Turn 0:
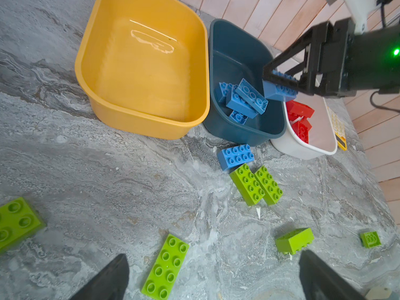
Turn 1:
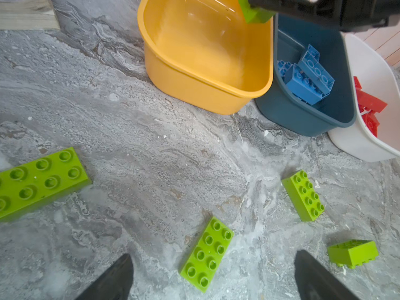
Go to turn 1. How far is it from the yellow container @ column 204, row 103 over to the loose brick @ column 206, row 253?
~16.3 cm
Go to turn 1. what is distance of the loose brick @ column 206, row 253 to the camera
~18.9 cm
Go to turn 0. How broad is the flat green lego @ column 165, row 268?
~3.2 cm
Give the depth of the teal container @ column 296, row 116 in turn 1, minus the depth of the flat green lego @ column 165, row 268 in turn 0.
4.7 cm
